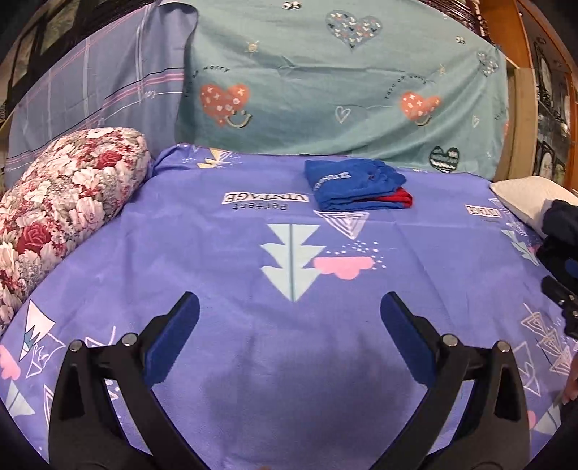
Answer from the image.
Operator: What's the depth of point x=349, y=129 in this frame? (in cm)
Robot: 58.2 cm
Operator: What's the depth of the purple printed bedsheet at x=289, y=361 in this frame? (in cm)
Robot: 18.5 cm
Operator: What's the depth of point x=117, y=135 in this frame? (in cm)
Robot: 42.3 cm
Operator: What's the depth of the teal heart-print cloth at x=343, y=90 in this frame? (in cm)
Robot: 52.3 cm
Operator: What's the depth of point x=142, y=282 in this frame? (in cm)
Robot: 25.9 cm
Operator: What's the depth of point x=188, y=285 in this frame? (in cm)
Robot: 26.3 cm
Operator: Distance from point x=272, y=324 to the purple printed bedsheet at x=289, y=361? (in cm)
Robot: 4.8 cm
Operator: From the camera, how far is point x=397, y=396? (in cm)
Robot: 14.2 cm
